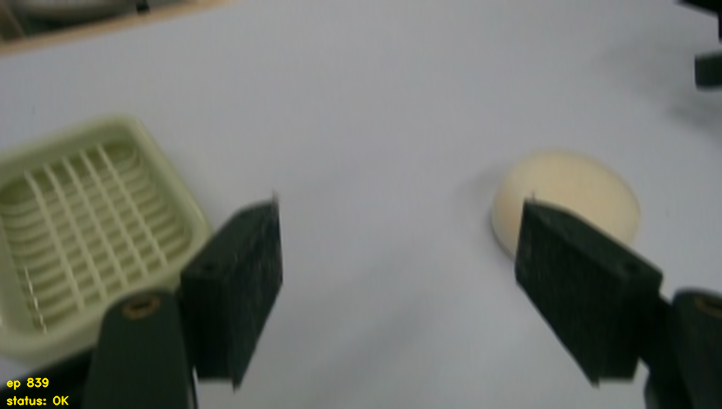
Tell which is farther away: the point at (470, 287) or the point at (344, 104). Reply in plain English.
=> The point at (344, 104) is more distant.
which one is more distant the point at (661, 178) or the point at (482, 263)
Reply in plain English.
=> My answer is the point at (661, 178).
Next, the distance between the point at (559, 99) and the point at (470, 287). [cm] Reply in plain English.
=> My estimate is 18.9 cm.
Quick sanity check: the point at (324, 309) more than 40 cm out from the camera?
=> No.
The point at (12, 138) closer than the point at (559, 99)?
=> Yes.
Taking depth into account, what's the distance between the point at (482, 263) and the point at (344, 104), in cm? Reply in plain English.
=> Approximately 15.1 cm.
